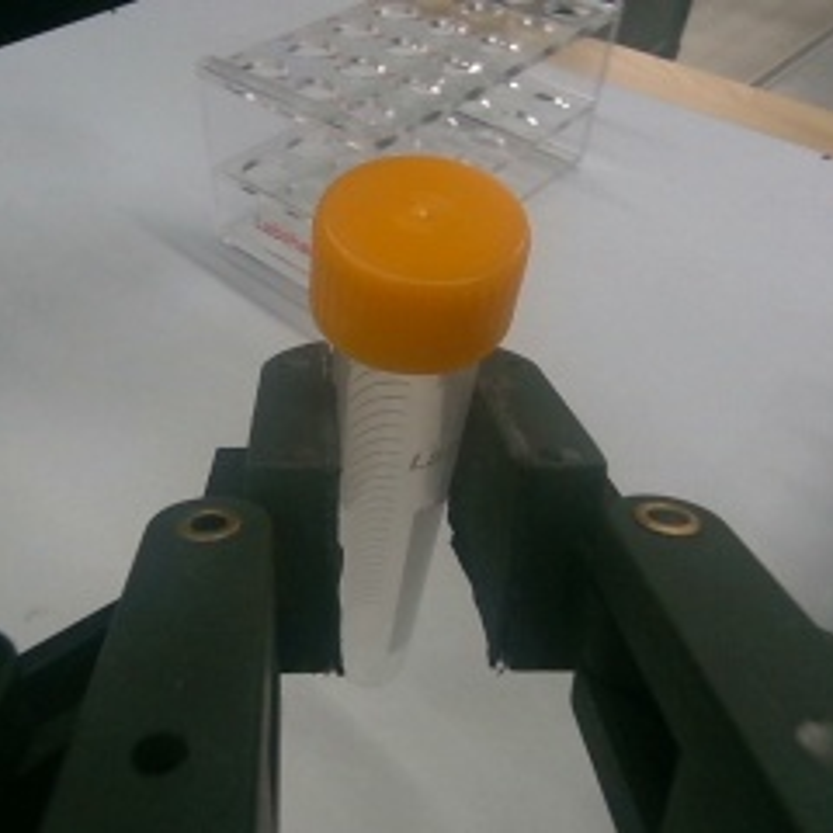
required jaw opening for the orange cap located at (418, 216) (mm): 19
